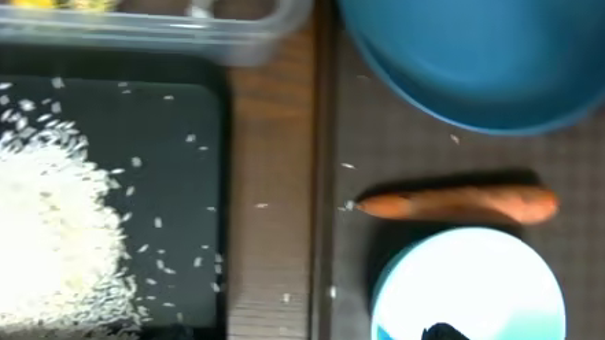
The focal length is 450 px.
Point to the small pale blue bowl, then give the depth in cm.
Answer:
[475,306], 30.1 cm

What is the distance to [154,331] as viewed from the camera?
11.01 inches

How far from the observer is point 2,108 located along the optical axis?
27.1 centimetres

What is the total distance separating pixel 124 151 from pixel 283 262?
12.3 cm

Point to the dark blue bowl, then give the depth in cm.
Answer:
(494, 25), 30.8 cm

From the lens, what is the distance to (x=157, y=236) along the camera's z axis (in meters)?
0.281

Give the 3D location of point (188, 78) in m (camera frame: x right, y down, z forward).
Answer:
(-0.071, -0.057, 0.282)

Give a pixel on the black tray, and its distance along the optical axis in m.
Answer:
[185,121], 0.284 m

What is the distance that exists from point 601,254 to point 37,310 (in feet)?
1.257

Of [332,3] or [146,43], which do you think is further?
[332,3]

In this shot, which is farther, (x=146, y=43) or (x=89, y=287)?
(x=89, y=287)

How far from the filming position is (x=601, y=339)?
0.315m

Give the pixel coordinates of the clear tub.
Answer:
[137,18]

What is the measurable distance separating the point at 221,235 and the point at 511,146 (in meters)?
0.207

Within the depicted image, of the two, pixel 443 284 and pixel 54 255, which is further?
pixel 443 284

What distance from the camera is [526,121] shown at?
0.887ft

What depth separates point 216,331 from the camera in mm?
284

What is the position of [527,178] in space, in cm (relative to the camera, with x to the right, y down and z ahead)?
(15.8, 0.6, 31.0)

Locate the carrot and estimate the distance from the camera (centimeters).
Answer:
(454,200), 28.4 centimeters

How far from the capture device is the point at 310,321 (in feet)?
0.958

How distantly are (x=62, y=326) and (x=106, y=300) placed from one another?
0.031m

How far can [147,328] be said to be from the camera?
10.99 inches
